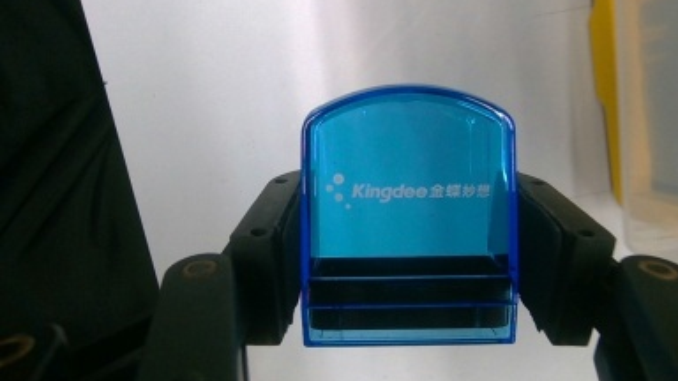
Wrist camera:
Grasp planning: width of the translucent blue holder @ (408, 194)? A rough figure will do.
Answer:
5 centimetres.
